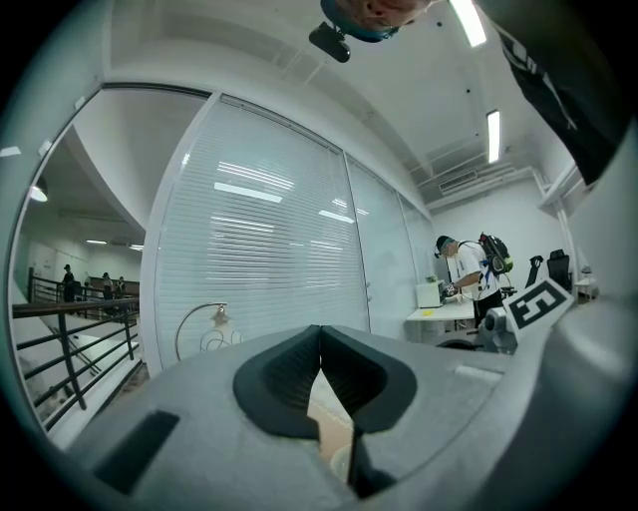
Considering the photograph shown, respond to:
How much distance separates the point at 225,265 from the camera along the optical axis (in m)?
0.522

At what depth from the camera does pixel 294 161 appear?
2.785 ft

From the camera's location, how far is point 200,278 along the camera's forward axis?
45.6 cm

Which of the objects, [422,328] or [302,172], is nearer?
[302,172]

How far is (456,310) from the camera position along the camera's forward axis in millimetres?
1061

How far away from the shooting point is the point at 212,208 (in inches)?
20.70

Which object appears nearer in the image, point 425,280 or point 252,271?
point 252,271

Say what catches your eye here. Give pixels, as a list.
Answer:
- person (463, 269)

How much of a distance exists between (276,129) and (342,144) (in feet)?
2.184

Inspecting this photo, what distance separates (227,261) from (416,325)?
181.2 centimetres

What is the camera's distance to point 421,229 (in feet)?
7.113

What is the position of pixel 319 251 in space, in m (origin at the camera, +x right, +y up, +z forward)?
(-0.002, 0.013, 0.807)

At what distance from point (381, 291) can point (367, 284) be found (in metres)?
0.186

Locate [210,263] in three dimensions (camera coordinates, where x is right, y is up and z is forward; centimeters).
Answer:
(-40.5, -3.9, 48.8)

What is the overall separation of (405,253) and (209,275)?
168.1 centimetres

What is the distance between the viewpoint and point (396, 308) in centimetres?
116.6

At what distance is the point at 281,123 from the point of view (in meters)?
0.859

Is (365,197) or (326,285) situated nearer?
(326,285)
